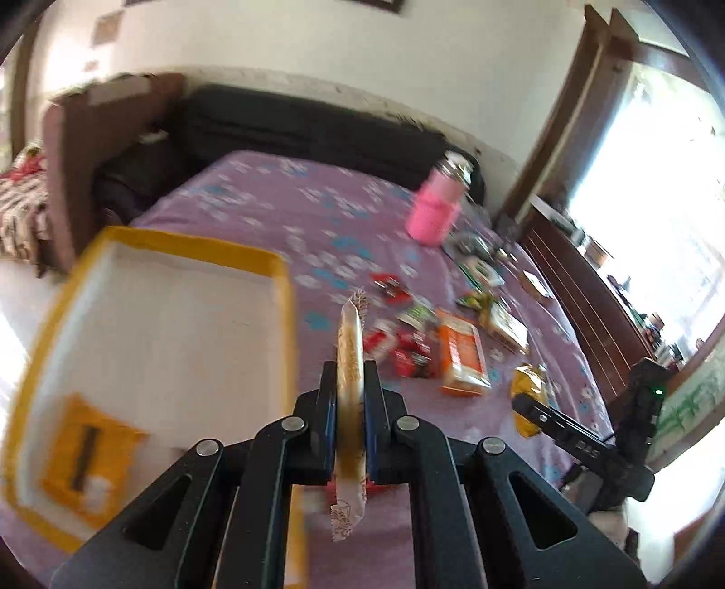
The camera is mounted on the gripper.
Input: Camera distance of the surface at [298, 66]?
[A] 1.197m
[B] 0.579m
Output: [A] 1.197m
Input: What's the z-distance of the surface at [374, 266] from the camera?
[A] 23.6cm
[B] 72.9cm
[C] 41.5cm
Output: [C] 41.5cm
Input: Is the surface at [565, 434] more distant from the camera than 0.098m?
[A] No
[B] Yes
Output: [B] Yes
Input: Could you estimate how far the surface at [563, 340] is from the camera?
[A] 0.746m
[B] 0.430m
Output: [B] 0.430m
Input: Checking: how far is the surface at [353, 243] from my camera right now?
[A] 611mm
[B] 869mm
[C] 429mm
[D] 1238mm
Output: [C] 429mm
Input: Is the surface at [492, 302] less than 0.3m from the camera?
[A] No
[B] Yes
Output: [A] No
